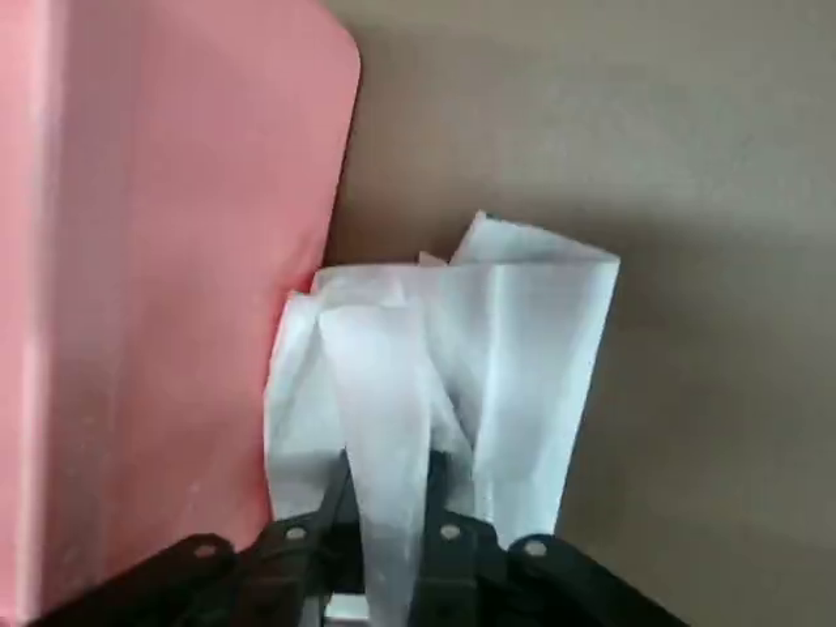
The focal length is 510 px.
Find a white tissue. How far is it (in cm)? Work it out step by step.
Position in the image: (463, 358)
Edge pixels: (270, 380), (570, 455)
Size in the image = sqrt((570 - 270)**2 + (455 - 380)**2) = 309 px
True size ~ 9.2 cm
Distance = focal length * true size / size in the image = 510 * 9.2 / 309 = 15.2 cm
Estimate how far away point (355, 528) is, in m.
0.114
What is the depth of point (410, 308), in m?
0.152
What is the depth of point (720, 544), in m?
0.147
